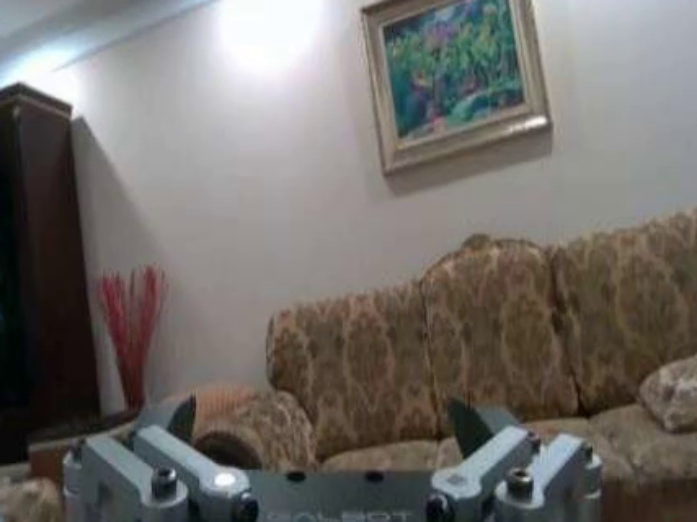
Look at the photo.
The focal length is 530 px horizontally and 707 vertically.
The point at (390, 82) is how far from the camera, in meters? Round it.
2.7 m.

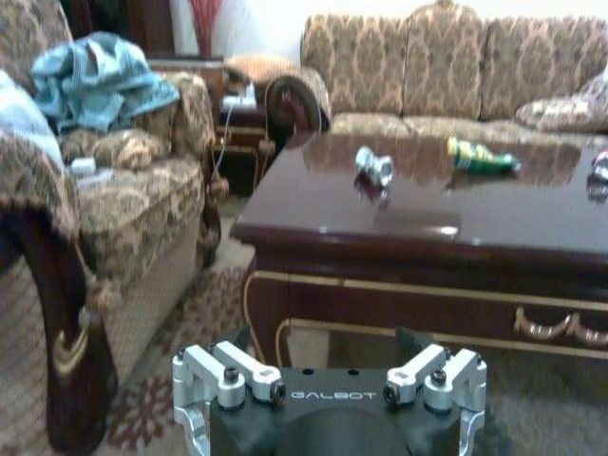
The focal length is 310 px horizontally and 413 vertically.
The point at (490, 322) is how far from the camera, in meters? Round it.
0.7 m.

